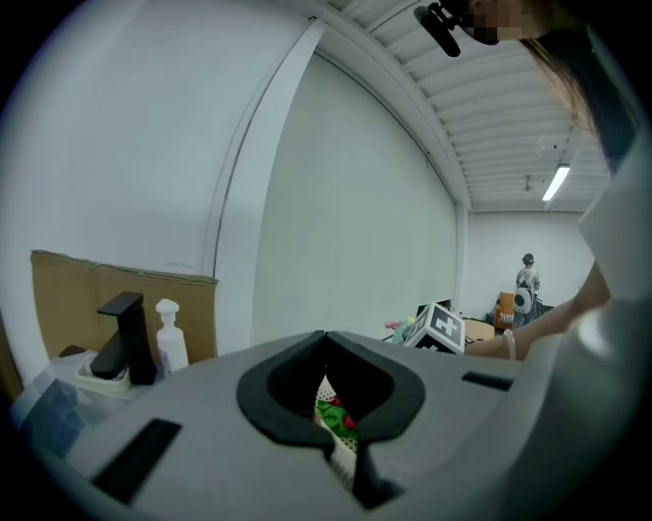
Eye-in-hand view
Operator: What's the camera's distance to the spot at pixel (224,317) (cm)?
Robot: About 31.9 centimetres.
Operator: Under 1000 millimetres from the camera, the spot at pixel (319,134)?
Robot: yes
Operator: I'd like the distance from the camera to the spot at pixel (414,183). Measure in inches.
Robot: About 52.7 inches from the camera.
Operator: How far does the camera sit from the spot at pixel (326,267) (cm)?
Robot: Somewhere near 75.1 centimetres.
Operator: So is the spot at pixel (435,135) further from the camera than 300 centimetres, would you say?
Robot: no
